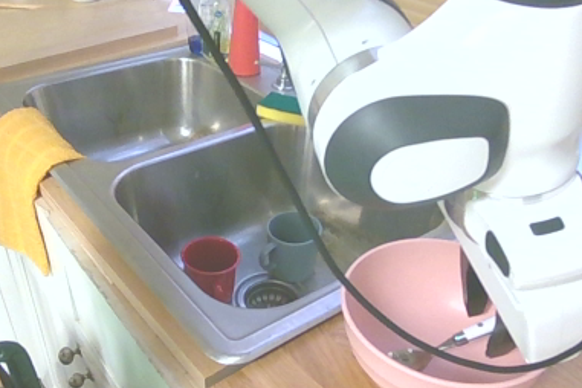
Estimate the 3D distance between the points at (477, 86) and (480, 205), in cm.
10.2
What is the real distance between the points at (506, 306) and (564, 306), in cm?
5.7
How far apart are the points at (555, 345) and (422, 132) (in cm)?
19.5
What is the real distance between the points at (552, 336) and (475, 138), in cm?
16.2
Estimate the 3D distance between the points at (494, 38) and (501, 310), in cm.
22.5
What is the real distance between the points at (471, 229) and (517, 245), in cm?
4.0
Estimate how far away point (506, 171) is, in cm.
38.6
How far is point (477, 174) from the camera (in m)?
0.362
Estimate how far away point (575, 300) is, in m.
0.396
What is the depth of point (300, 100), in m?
0.426
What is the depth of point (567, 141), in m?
0.373
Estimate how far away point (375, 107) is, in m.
0.342
